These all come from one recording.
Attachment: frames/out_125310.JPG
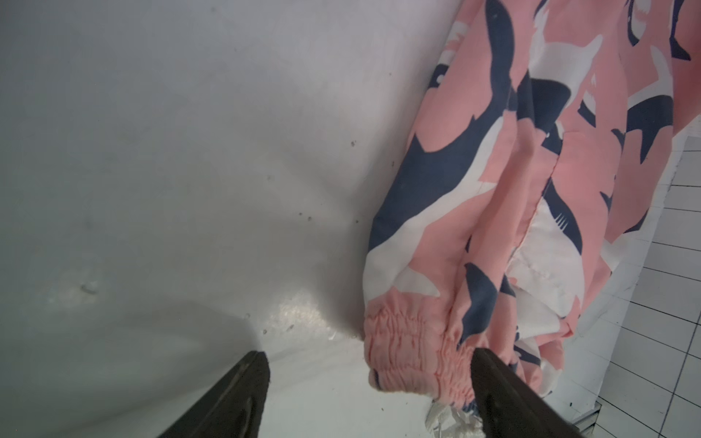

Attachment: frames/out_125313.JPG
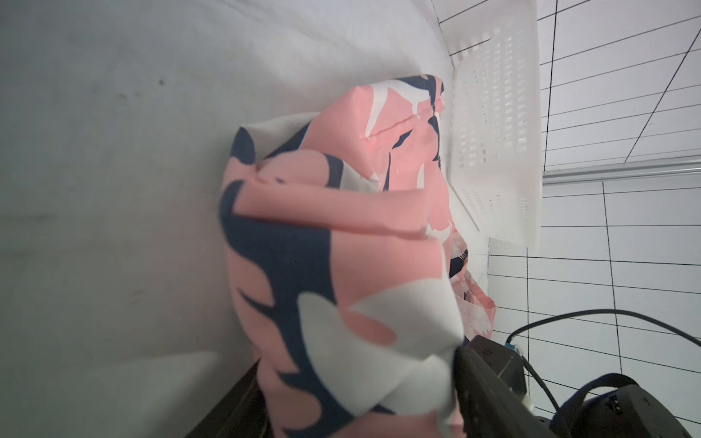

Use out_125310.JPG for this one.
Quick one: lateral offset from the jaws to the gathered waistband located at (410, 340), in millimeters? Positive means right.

+23

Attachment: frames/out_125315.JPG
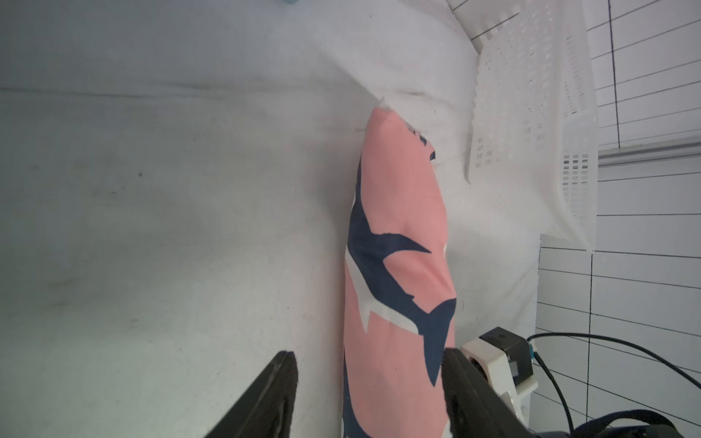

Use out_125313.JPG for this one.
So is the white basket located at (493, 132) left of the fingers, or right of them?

right

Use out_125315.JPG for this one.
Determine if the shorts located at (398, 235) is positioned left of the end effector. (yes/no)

no

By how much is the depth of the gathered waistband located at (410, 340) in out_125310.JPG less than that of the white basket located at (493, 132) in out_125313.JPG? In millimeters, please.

192

